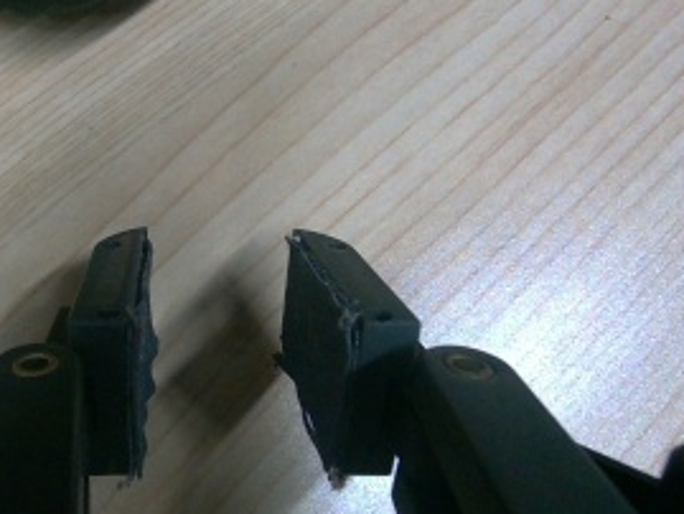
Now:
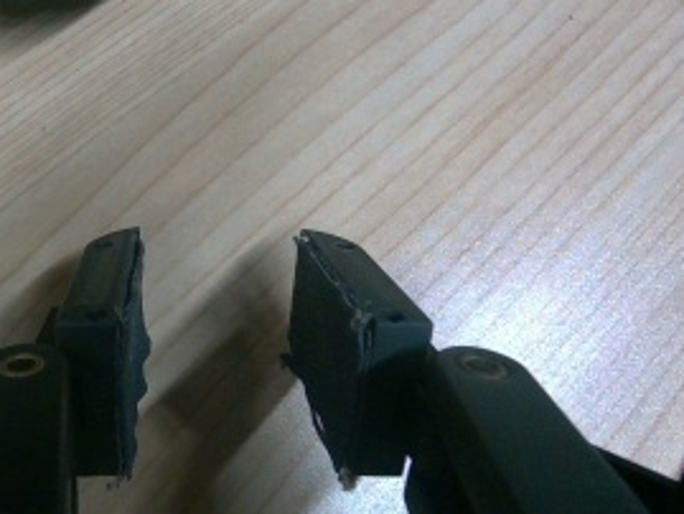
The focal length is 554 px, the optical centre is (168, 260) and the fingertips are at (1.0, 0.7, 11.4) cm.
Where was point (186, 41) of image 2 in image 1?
[227, 44]
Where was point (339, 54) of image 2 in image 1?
[376, 56]
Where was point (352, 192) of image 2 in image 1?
[389, 190]
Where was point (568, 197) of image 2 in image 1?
[603, 195]
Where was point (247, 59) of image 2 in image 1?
[287, 61]
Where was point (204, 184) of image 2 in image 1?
[245, 182]
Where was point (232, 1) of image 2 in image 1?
[272, 3]
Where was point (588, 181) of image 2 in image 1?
[624, 180]
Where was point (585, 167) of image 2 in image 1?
[621, 166]
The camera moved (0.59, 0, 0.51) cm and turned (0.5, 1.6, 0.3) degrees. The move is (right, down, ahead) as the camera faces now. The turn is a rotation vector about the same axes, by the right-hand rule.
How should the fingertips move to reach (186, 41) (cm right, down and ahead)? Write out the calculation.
In image 1: (227, 44)
Lens distortion: small
With the camera's turn undone = (227, 44) rotated by (-0.5, -1.6, -0.3) degrees = (210, 50)
Disparity in x = 210 - 186 = 24 px
Pixels from centre = 210 - 168 = 42 px
Depth = (focal length * move right - pixels from centre * move ahead) / disparity = (554 * 0.59 - 42 * 0.51) / 24 = (326.86 - 21.42) / 24 = 305.44 / 24 = 12.7 cm
Right of the camera = (x - centre x) * depth / focal length = (186 - 168) * 12.7 / 554 = 0.4 cm
Down from the camera = (y - centre y) * depth / focal length = (41 - 260) * 12.7 / 554 = -5.0 cm
Offset = (right, down, depth) - fingertips = (0.4, -5.0, 12.7) - (1.0, 0.7, 11.4) = (-0.6, -5.7, 1.3) cm
If I closed now, would that point be between the fingertips? no
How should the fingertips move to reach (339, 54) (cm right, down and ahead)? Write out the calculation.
In image 1: (376, 56)
Lens distortion: small
With the camera's turn undone = (376, 56) rotated by (-0.5, -1.6, -0.3) degrees = (357, 62)
Disparity in x = 357 - 339 = 18 px
Pixels from centre = 357 - 168 = 189 px
Depth = (focal length * move right - pixels from centre * move ahead) / disparity = (554 * 0.59 - 189 * 0.51) / 18 = (326.86 - 96.39) / 18 = 230.47 / 18 = 12.8 cm
Right of the camera = (x - centre x) * depth / focal length = (339 - 168) * 12.8 / 554 = 4.0 cm
Down from the camera = (y - centre y) * depth / focal length = (54 - 260) * 12.8 / 554 = -4.8 cm
Offset = (right, down, depth) - fingertips = (4.0, -4.8, 12.8) - (1.0, 0.7, 11.4) = (3.0, -5.5, 1.4) cm
If I closed now, would that point be between the fingertips? no
